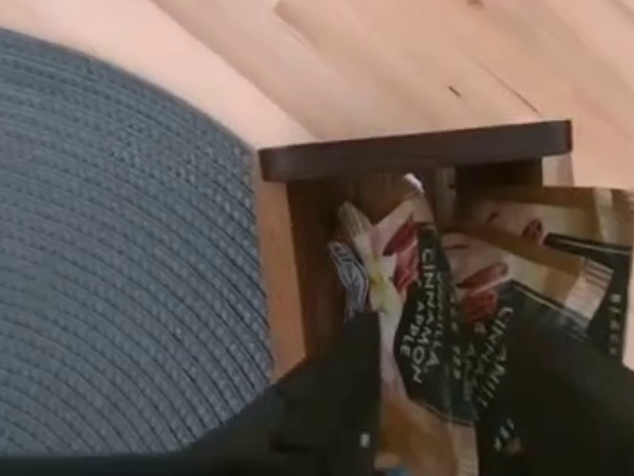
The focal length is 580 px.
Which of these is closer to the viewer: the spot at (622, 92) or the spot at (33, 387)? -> The spot at (622, 92)
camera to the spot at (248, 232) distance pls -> 19.4 centimetres
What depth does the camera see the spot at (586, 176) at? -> 18.3 centimetres
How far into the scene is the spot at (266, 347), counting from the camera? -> 19.9 centimetres
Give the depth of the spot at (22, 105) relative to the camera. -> 19.6 centimetres
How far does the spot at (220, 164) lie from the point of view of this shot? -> 19.2 centimetres
